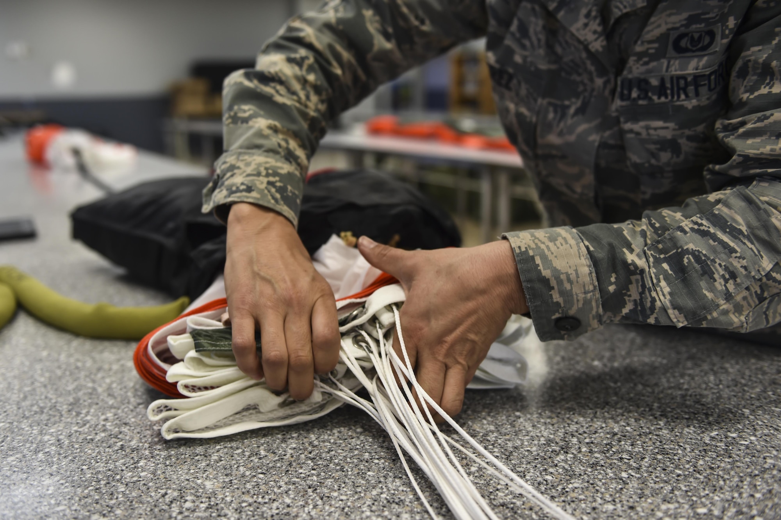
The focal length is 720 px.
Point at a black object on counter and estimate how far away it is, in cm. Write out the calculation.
Location: (198, 238)
Edge pixels: (76, 238), (442, 210)
Span in the image = √((442 - 76)² + (238 - 210)²) = 367 px
Real span ≈ 50.7 cm
Depth = focal length × real span / span in the image = 720 × 50.7 / 367 = 99.5 cm
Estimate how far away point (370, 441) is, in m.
0.671
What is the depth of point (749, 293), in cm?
66.2
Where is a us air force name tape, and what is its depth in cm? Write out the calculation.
Location: (671, 87)
Edge pixels: (618, 94), (726, 79)
Span in the image = √((726 - 618)² + (94 - 79)²) = 109 px
Real span ≈ 12.4 cm
Depth = focal length × real span / span in the image = 720 × 12.4 / 109 = 81.9 cm
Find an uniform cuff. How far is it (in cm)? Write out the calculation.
Location: (557, 282)
Edge pixels: (537, 229), (578, 336)
Span in the image = √((578 - 537)² + (336 - 229)²) = 115 px
Real span ≈ 10.7 cm
Depth = focal length × real span / span in the image = 720 × 10.7 / 115 = 67.0 cm
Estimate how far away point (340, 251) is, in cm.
87.1
